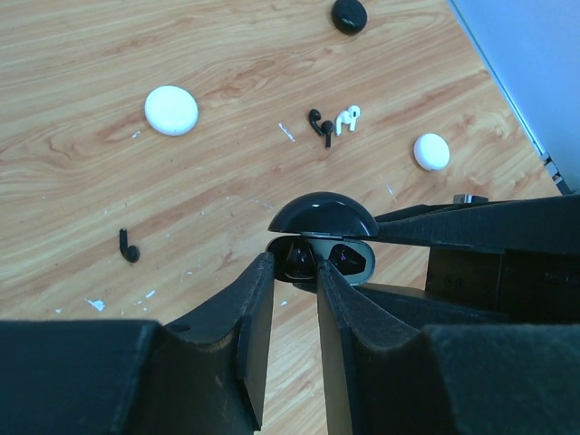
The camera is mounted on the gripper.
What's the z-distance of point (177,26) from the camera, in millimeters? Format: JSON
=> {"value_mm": 378}
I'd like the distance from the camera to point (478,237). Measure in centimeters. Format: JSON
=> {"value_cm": 13.8}
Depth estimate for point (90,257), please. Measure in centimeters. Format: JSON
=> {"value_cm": 30.1}
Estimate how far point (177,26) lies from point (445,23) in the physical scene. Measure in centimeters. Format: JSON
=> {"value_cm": 41.0}
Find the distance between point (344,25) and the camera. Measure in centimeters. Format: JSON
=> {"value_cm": 45.2}
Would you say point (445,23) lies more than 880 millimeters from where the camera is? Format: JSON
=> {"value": false}
